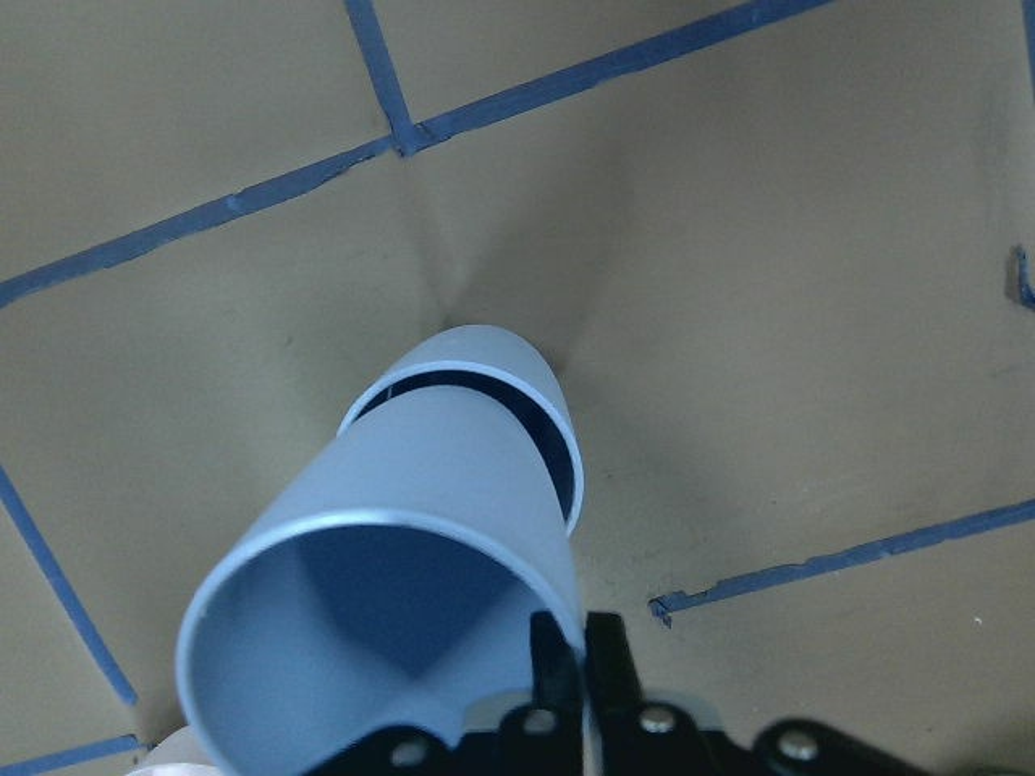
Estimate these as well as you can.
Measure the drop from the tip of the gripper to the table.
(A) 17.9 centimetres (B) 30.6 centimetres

A

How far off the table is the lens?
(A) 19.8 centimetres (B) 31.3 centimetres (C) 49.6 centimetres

B

